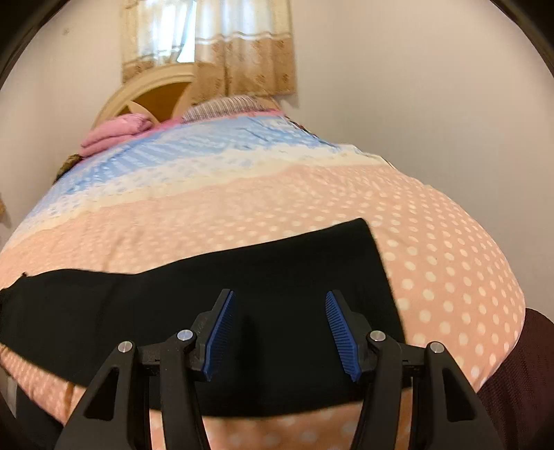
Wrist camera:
<question>Pixel <140, 353> or pixel <186, 87>: which one is farther away from the camera?</question>
<answer>pixel <186, 87></answer>
<question>Based on this photo, what's the distance between pixel <238, 91> and pixel <157, 178>?</question>
<answer>approximately 1396 mm</answer>
<question>What's the depth of pixel <238, 91> in this frame?</question>
<answer>approximately 1414 mm</answer>
<question>If I'm looking through this camera, how far away is pixel <157, 178>?</question>
<answer>approximately 478 mm</answer>
<question>Is distance camera to pixel <364, 102> smaller than 700 mm? Reply YES or NO.</question>
<answer>NO</answer>
<question>I'd like the distance from the camera to pixel <271, 120>.</question>
<answer>approximately 996 mm</answer>
<question>At what distance from the camera does pixel <412, 179> appear?</question>
<answer>approximately 328 mm</answer>
<question>how far away is pixel <186, 87> from pixel <364, 102></question>
<answer>approximately 1460 mm</answer>
